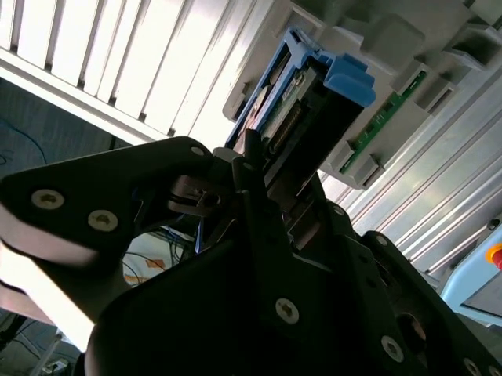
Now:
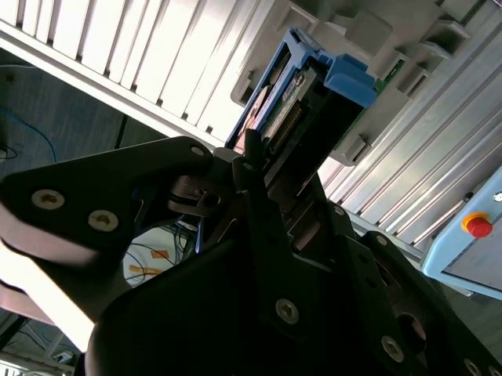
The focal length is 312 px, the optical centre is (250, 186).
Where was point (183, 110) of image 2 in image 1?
[169, 126]
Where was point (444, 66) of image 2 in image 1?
[471, 77]
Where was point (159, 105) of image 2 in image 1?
[142, 120]
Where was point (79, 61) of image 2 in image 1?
[48, 70]
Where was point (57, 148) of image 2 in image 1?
[48, 153]
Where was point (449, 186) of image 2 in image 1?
[472, 209]
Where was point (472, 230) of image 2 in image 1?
[499, 262]
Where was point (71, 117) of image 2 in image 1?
[63, 122]
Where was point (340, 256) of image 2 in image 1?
on the gripper
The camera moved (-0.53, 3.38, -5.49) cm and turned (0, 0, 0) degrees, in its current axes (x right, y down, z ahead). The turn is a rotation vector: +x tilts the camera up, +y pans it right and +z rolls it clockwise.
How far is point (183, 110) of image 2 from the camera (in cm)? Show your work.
In image 1: (169, 126)
Lens distortion: small
Without the rotation = (169, 126) rotated by (0, 0, 0) degrees = (169, 126)
Parallax in y = 126 - 110 = 16 px
Pixels from centre = 126 - 186 = -60 px
Depth = (focal length · move down - pixels from centre · move ahead) / parallax = (312 · 3.38 - (-60) · (-5.49)) / 16 = (1054.56 - 329.4) / 16 = 725.16 / 16 = 45.3 cm
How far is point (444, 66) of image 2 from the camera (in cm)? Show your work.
In image 1: (471, 77)
Lens distortion: small
Without the rotation = (471, 77) rotated by (0, 0, 0) degrees = (471, 77)
Parallax in x = 471 - 444 = 27 px
Pixels from centre = 471 - 250 = 221 px
Depth = (focal length · move right - pixels from centre · move ahead) / parallax = (312 · (-0.53) - 221 · (-5.49)) / 27 = (-165.36 - (-1213.29)) / 27 = 1047.93 / 27 = 38.8 cm
